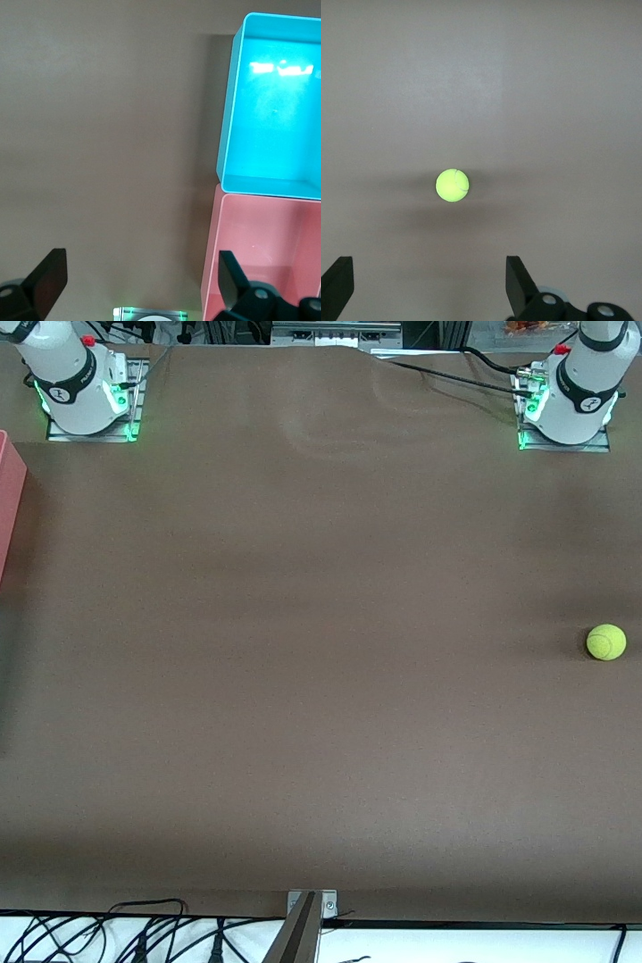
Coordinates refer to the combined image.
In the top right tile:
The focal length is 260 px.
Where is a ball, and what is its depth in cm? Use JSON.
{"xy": [451, 186], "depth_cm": 48.6}
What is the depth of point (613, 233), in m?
0.56
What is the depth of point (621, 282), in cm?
58.2
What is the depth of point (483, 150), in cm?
53.7
